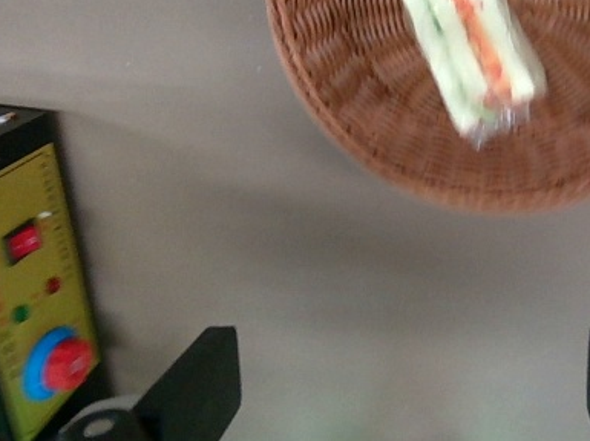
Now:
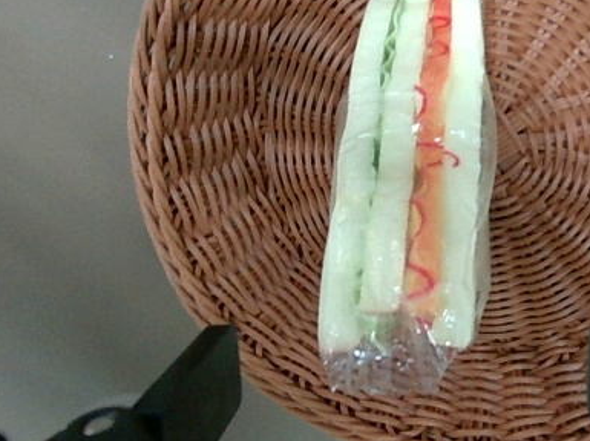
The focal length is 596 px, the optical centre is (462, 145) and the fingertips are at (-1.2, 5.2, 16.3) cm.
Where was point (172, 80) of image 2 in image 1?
[306, 54]
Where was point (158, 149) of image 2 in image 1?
[321, 96]
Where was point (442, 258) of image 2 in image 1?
[498, 54]
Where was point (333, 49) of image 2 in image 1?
out of view
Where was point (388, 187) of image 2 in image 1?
[451, 36]
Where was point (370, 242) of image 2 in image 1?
[457, 68]
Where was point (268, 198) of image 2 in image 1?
[395, 98]
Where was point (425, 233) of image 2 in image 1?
[483, 47]
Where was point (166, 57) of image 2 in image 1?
[297, 43]
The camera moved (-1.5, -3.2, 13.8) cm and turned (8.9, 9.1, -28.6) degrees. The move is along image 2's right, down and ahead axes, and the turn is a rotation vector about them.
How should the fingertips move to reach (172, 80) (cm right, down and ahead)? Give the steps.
Same point in image 1: (306, 54)
Lens distortion: small
With the camera's turn undone = (306, 54) rotated by (-8.9, -9.1, 28.6) degrees = (251, 53)
Disparity in x = 251 − 172 = 79 px
Pixels from centre = 251 − 462 = -211 px
Depth = (focal length × move right − pixels from centre × move ahead) ÷ disparity = (596 × (-1.5) − (-211) × 13.8) ÷ 79 = (-894 − (-2911.8)) ÷ 79 = 2017.8 ÷ 79 = 25.5 cm
Right of the camera = (x − centre x) × depth ÷ focal length = (172 − 462) × 25.5 ÷ 596 = -12.4 cm
Down from the camera = (y − centre y) × depth ÷ focal length = (80 − 145) × 25.5 ÷ 596 = -2.8 cm
From the fingertips = (right, down, depth) − fingertips = (-12.4, -2.8, 25.5) − (-1.2, 5.2, 16.3) = (-11.2, -8.0, 9.2) cm
Would the fingertips close on that exact spot? no
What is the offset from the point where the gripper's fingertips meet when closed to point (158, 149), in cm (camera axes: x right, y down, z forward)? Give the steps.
Same point in image 1: (321, 96)
Lens distortion: small
With the camera's turn undone = (321, 96) rotated by (-8.9, -9.1, 28.6) degrees = (242, 97)
Disparity in x = 242 − 158 = 84 px
Pixels from centre = 242 − 462 = -220 px
Depth = (focal length × move right − pixels from centre × move ahead) ÷ disparity = (596 × (-1.5) − (-220) × 13.8) ÷ 84 = (-894 − (-3036)) ÷ 84 = 2142 ÷ 84 = 25.5 cm
Right of the camera = (x − centre x) × depth ÷ focal length = (158 − 462) × 25.5 ÷ 596 = -13.0 cm
Down from the camera = (y − centre y) × depth ÷ focal length = (149 − 145) × 25.5 ÷ 596 = 0.2 cm
From the fingertips = (right, down, depth) − fingertips = (-13.0, 0.2, 25.5) − (-1.2, 5.2, 16.3) = (-11.8, -5.0, 9.2) cm
Would the fingertips close on that exact spot? no
